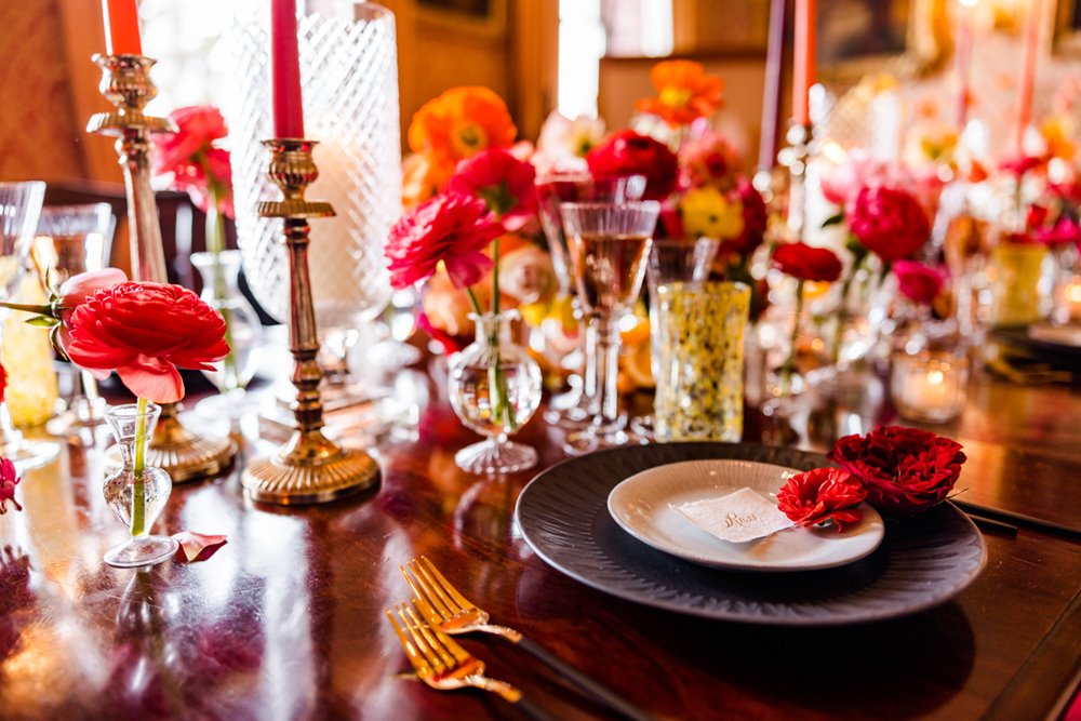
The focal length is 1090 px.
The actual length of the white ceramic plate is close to 13.9 cm.
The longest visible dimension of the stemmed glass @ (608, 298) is 16.7 cm.
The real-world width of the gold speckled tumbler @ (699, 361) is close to 5.7 cm.
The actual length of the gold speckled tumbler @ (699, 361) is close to 10.4 cm.
